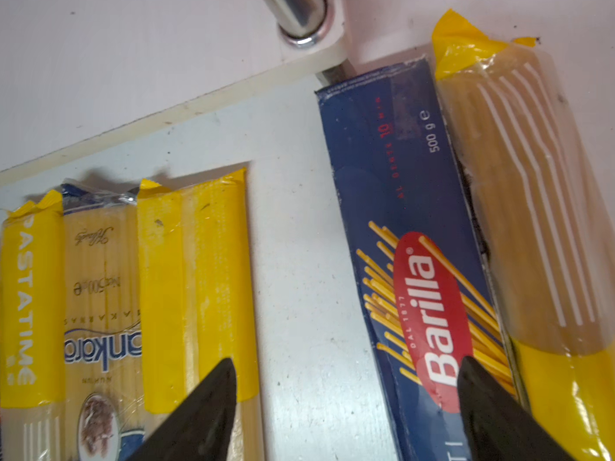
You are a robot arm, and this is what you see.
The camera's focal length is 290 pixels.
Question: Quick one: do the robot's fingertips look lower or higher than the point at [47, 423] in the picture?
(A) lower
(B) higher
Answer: (B) higher

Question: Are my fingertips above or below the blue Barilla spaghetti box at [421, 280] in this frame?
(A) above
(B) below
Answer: (B) below

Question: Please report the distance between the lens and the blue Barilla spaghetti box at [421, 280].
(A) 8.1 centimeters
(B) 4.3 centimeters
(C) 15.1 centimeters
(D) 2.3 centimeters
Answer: (C) 15.1 centimeters

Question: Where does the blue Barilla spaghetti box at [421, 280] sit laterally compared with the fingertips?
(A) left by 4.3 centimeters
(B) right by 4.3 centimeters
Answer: (B) right by 4.3 centimeters

